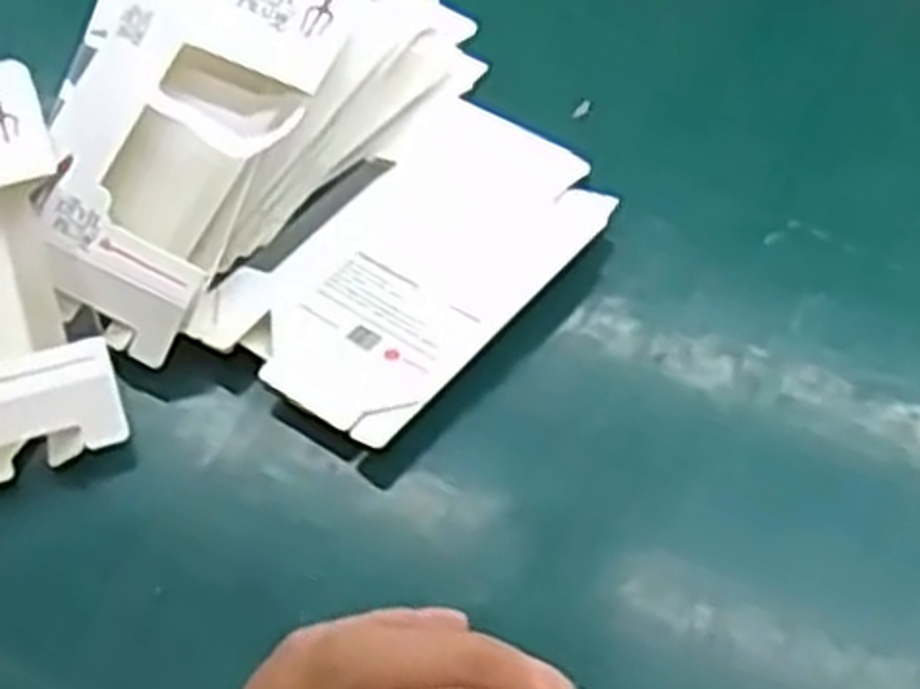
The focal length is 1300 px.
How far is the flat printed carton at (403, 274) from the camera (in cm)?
63.6
